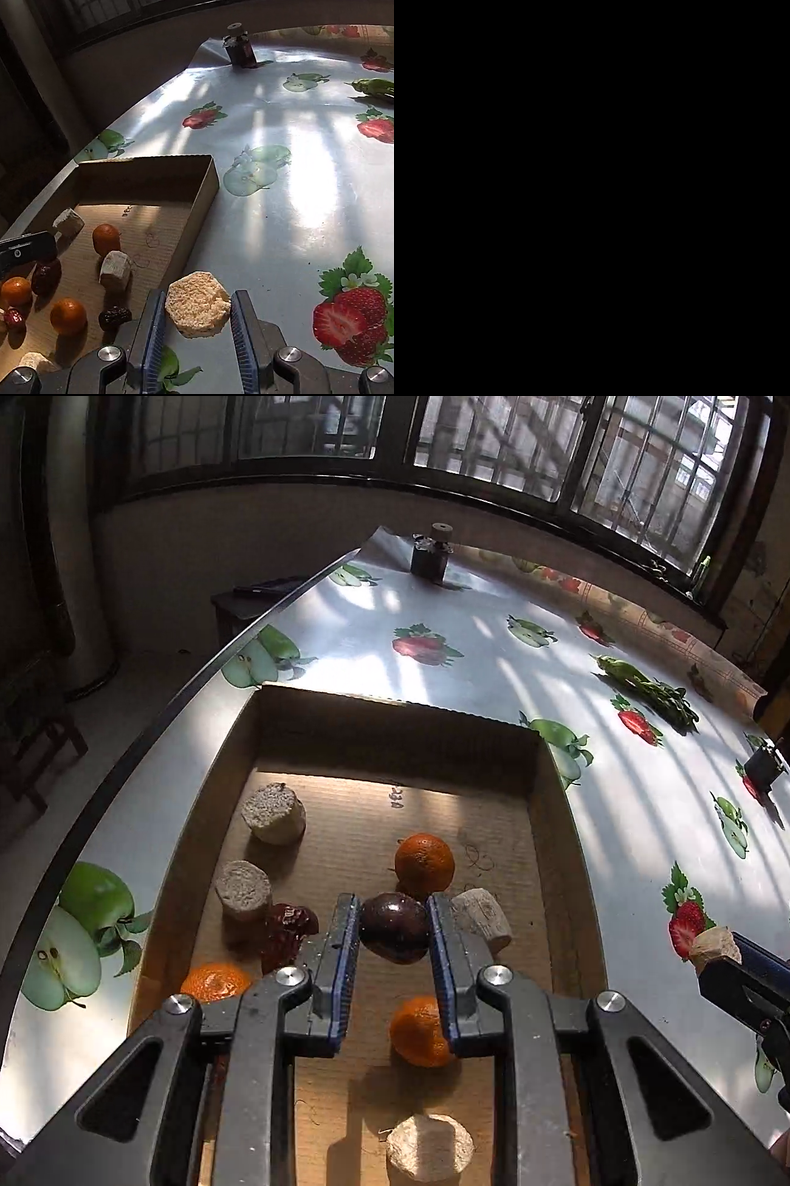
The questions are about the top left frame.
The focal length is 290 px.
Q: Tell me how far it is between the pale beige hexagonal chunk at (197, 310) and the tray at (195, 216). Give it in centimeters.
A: 15.0
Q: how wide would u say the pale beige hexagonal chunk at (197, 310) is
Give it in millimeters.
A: 26
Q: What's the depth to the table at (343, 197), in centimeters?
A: 25.1
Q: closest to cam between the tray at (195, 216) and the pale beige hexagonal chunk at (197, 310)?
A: pale beige hexagonal chunk
